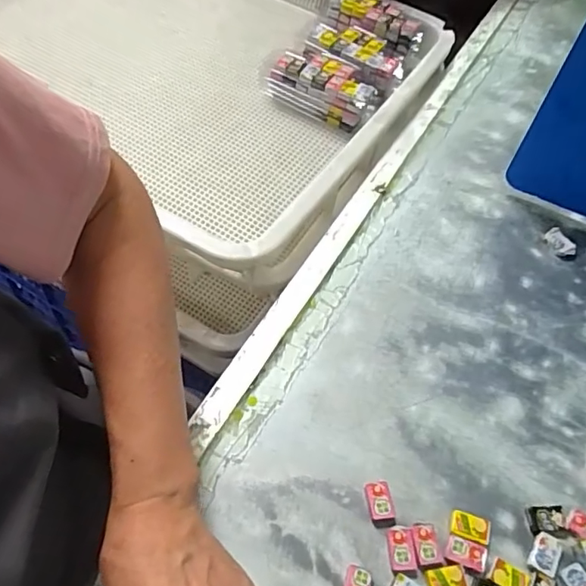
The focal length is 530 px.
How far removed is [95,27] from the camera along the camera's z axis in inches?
30.56

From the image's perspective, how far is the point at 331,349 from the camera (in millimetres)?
460

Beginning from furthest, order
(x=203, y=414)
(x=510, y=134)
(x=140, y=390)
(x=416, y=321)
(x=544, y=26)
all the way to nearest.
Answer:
(x=544, y=26)
(x=510, y=134)
(x=416, y=321)
(x=203, y=414)
(x=140, y=390)

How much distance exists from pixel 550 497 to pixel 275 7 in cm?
72.1

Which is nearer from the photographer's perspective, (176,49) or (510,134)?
(510,134)

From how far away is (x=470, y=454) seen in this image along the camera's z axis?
41.5 cm

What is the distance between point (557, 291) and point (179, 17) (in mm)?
622

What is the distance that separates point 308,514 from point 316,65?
49.2 centimetres

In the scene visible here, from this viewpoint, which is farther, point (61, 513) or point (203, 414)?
point (203, 414)

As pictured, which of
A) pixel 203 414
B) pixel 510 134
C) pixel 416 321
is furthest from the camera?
pixel 510 134

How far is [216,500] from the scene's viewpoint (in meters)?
0.386

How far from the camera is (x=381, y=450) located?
413mm

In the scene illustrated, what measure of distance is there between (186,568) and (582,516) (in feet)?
0.932

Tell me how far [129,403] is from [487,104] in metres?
0.558

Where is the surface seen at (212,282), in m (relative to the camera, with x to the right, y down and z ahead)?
(-0.088, -0.011, 0.584)

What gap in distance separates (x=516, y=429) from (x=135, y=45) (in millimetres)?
702

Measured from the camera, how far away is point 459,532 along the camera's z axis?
0.377m

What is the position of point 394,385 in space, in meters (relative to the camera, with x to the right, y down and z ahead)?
(0.084, 0.078, 0.445)

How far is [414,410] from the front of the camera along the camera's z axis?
1.423 feet

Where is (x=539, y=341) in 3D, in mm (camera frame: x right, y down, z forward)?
(219, 44, 476)

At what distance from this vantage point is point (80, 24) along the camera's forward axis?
2.559 ft

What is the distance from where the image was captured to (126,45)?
0.771 meters

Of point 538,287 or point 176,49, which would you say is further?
point 176,49
